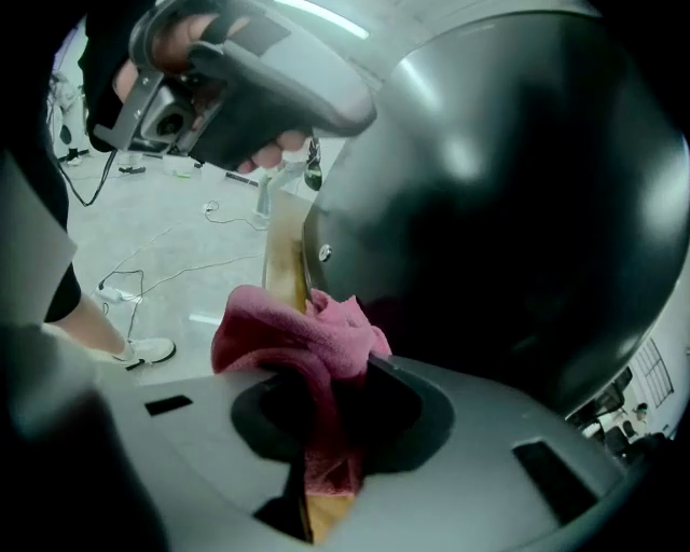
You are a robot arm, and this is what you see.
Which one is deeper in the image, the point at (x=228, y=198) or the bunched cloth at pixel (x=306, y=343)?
The point at (x=228, y=198).
